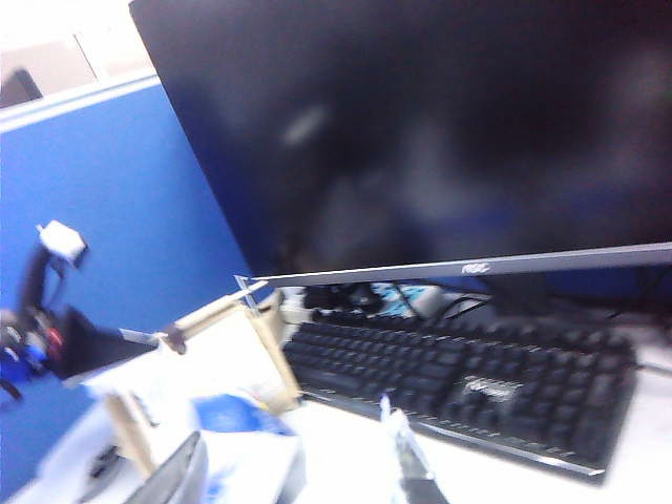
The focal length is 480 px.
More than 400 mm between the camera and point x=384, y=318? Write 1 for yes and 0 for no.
1
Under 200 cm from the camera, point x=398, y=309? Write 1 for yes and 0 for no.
1
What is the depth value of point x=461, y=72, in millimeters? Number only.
380
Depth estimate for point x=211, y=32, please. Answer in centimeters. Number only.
47.9
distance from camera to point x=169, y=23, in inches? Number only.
19.7
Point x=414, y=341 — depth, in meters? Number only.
0.546
